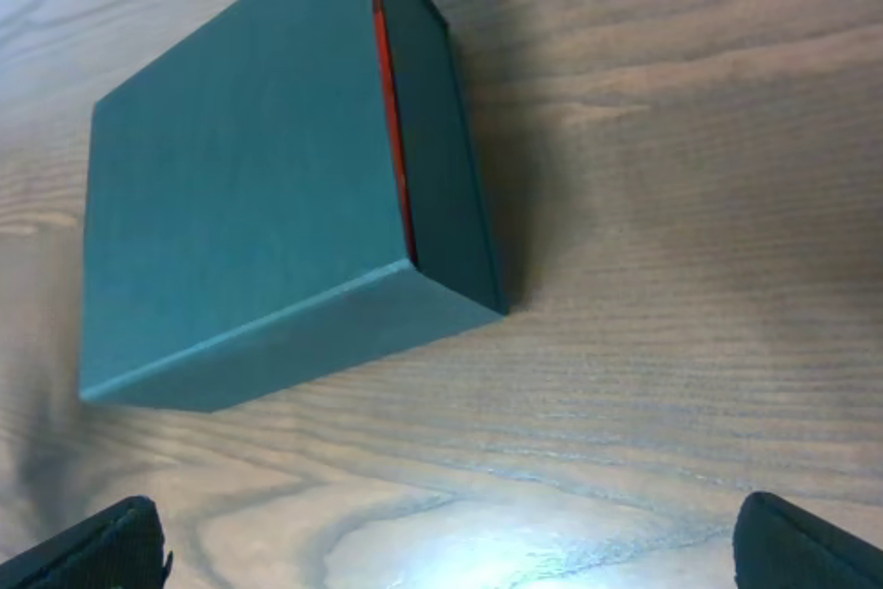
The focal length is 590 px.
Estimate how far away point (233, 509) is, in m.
0.336
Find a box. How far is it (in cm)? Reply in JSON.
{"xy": [289, 246], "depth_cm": 23.2}
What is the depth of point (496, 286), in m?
0.275
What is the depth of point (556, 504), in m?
0.250
